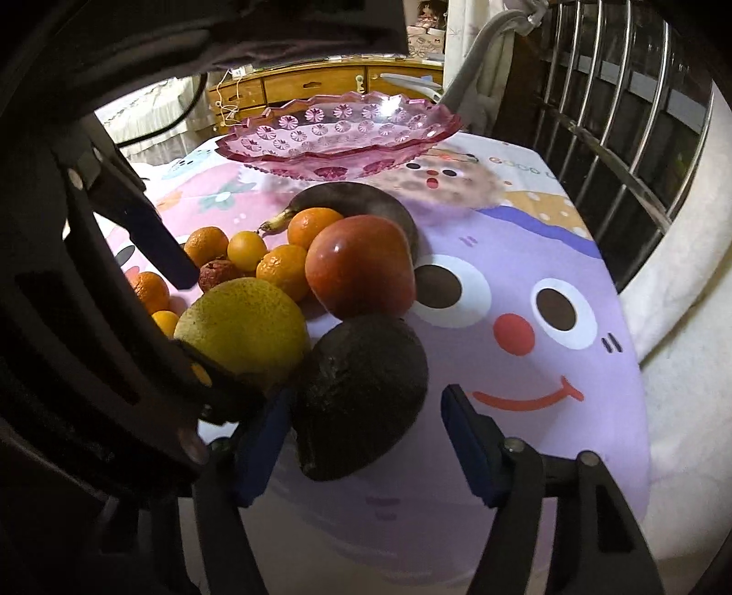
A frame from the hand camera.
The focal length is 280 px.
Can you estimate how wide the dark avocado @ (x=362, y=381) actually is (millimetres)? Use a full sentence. The real-world width of the dark avocado @ (x=362, y=381) is close to 56 millimetres.
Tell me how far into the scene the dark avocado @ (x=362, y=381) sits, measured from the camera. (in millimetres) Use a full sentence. The camera sees the dark avocado @ (x=362, y=381) at a depth of 105 millimetres.
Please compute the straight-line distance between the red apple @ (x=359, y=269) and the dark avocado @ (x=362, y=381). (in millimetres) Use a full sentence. The distance of the red apple @ (x=359, y=269) from the dark avocado @ (x=362, y=381) is about 54 millimetres.
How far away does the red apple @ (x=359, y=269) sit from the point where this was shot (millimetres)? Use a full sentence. The estimated depth of the red apple @ (x=359, y=269) from the camera is 133 millimetres.
